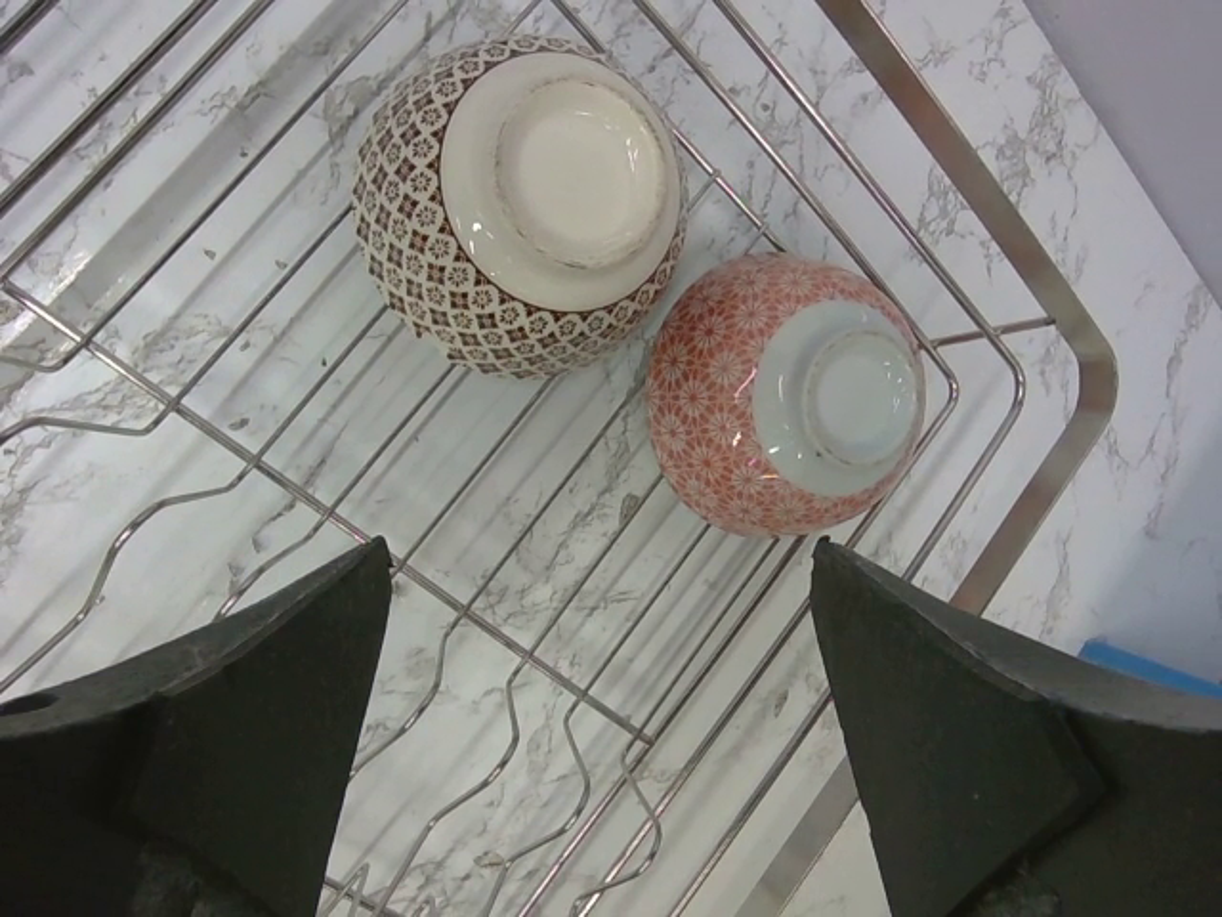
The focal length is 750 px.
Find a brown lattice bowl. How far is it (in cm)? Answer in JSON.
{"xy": [516, 199], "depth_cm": 20.5}
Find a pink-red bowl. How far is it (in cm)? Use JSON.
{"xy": [787, 392], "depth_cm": 25.6}
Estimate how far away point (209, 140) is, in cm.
25.5
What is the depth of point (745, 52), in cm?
31.8
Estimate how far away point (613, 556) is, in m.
0.323
